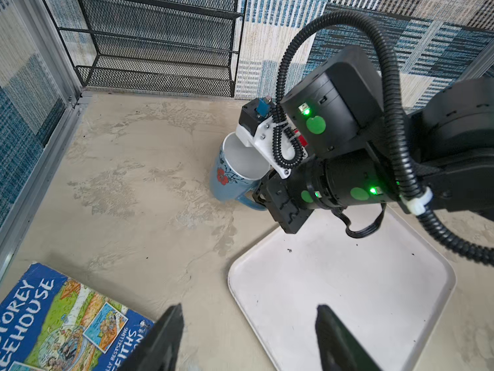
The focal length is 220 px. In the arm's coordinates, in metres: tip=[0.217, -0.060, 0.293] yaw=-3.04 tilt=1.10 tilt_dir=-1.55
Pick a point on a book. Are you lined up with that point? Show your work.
Book: pixel (56, 328)
Going straight down, the gripper lands at: (218, 328)
Error right in the picture ≈ -0.199 m
Error up in the picture ≈ -0.001 m
Picture right, in the arm's axes = (cos(yaw), sin(yaw)) = (cos(-3.04), sin(-3.04)) = (-0.995, -0.101)
Picture up, in the arm's axes = (-sin(yaw), cos(yaw)) = (0.101, -0.995)
Move = error right × picture right + error up × picture up = -0.199 × (-0.995, -0.101) + (-0.001) × (0.101, -0.995) = (0.198, 0.021) m
Target = tip + move = (0.217, -0.060) + (0.198, 0.021) = (0.415, -0.039) m
Length of the move = √(0.198² + 0.021²) = 0.199 m
Lined up (within 0.02 m)? 0.199 ≥ 0.02, so no
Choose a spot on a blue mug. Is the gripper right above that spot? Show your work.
Blue mug: pixel (236, 179)
Going straight down, the gripper lands at: (218, 328)
Error right in the picture ≈ 0.010 m
Error up in the picture ≈ 0.159 m
Picture right, in the arm's axes = (cos(yaw), sin(yaw)) = (cos(-3.04), sin(-3.04)) = (-0.995, -0.101)
Picture up, in the arm's axes = (-sin(yaw), cos(yaw)) = (0.101, -0.995)
Move = error right × picture right + error up × picture up = 0.010 × (-0.995, -0.101) + 0.159 × (0.101, -0.995) = (0.006, -0.159) m
Target = tip + move = (0.217, -0.060) + (0.006, -0.159) = (0.223, -0.219) m
Length of the move = √(0.006² + (-0.159)²) = 0.159 m
Lined up (within 0.02 m)? 0.159 ≥ 0.02, so no
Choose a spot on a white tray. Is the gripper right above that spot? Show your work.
White tray: pixel (384, 280)
Going straight down, the gripper lands at: (218, 328)
Error right in the picture ≈ 0.298 m
Error up in the picture ≈ 0.064 m
Picture right, in the arm's axes = (cos(yaw), sin(yaw)) = (cos(-3.04), sin(-3.04)) = (-0.995, -0.101)
Picture up, in the arm's axes = (-sin(yaw), cos(yaw)) = (0.101, -0.995)
Move = error right × picture right + error up × picture up = 0.298 × (-0.995, -0.101) + 0.064 × (0.101, -0.995) = (-0.290, -0.094) m
Target = tip + move = (0.217, -0.060) + (-0.290, -0.094) = (-0.073, -0.154) m
Length of the move = √((-0.290)² + (-0.094)²) = 0.305 m
Lined up (within 0.02 m)? 0.305 ≥ 0.02, so no
